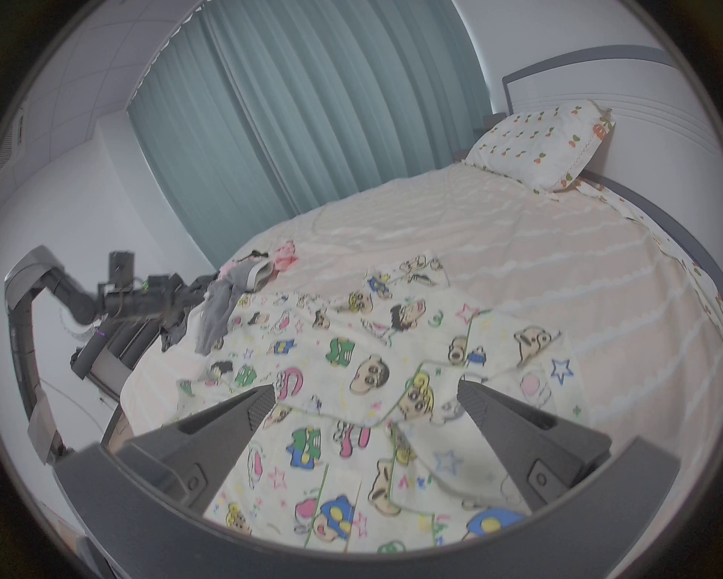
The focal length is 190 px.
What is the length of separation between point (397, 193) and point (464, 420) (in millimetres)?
860

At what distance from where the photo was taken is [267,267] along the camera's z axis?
22.76 inches

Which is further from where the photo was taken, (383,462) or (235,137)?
(235,137)

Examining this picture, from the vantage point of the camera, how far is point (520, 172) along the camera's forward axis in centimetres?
43.2

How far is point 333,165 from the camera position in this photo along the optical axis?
4.283ft

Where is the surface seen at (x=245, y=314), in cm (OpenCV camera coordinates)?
(-27.9, 5.8, 42.7)

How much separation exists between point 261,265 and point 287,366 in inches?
15.09

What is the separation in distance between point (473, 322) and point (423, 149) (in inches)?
56.53

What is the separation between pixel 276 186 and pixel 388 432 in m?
1.82

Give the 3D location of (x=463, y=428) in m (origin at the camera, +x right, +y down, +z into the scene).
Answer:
(0.094, 0.126, 0.143)

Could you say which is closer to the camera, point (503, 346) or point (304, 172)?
point (503, 346)

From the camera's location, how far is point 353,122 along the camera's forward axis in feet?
3.57

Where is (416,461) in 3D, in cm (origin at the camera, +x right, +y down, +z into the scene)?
(5.0, 15.3, 13.6)

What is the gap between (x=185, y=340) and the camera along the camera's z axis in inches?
20.76

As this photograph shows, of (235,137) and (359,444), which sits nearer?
(359,444)

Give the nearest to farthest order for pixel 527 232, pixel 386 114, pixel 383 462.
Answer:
pixel 383 462, pixel 527 232, pixel 386 114

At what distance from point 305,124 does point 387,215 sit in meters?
1.18

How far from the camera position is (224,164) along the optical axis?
1.36m

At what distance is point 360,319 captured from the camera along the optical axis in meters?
0.28

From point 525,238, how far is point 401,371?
329 mm

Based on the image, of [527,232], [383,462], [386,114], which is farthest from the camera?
[386,114]

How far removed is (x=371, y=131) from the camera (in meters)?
1.12

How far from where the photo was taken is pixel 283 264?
0.60 metres
